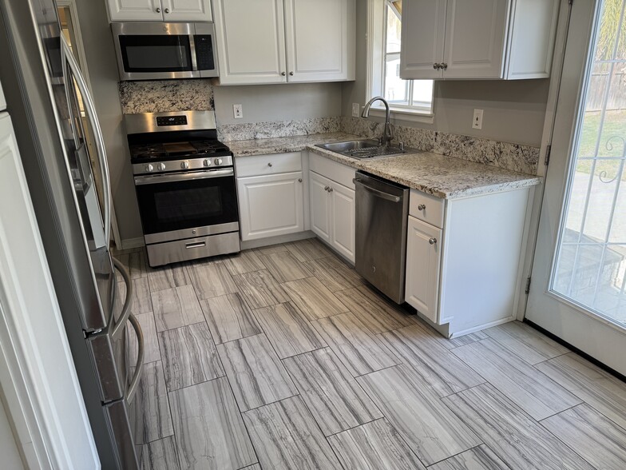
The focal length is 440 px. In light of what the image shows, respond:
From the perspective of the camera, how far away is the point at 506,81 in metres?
2.46

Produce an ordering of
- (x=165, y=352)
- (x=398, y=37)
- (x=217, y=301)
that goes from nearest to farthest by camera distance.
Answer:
(x=165, y=352), (x=217, y=301), (x=398, y=37)

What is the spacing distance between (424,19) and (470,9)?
37 centimetres

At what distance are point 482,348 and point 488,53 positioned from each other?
1.52m

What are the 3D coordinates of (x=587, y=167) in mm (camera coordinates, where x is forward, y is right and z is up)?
(2129, 1314, 323)

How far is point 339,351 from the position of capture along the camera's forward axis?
2430 millimetres

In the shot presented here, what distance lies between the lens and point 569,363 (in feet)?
7.38

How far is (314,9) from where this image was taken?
11.8 feet

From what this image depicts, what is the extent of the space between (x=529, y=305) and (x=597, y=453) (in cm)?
96

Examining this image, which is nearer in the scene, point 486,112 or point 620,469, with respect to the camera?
point 620,469

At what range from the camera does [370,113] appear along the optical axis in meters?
3.79

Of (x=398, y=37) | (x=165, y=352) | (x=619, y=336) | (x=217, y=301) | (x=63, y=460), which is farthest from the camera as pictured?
(x=398, y=37)

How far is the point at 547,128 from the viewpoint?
7.41ft

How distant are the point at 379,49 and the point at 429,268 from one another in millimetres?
2124

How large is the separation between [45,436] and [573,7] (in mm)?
2581

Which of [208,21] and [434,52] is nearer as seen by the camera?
[434,52]

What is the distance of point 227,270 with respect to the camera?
348 cm

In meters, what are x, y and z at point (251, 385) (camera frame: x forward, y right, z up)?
(2.18, -0.30, -0.74)

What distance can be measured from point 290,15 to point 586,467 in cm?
342

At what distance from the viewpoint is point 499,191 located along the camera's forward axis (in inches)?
90.3

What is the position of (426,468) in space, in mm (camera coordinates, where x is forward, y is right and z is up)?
(1689, 433, -885)

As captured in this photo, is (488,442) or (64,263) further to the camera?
(488,442)

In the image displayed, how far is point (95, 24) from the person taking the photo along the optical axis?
3.34 meters
